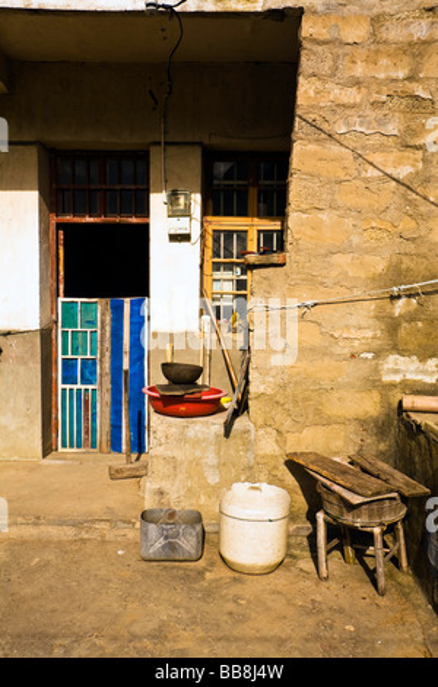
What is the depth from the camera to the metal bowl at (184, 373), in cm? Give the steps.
Opposite edges: (161, 369), (202, 371)
True size across the line of sight: about 38.7 cm
Apparent size = sqrt((202 - 161)^2 + (371 - 369)^2) = 41 px
Focal length: about 560 px
Distance from the camera = focal length * true size / apparent size = 560 * 38.7 / 41 = 528.6 cm
